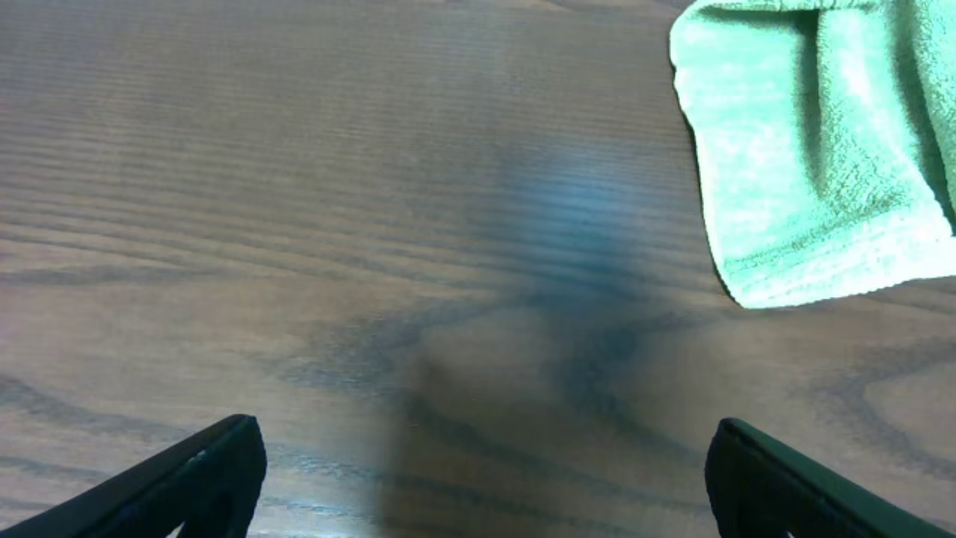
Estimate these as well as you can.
[INFO] finger-to-cloth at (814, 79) gap: 28.5 centimeters
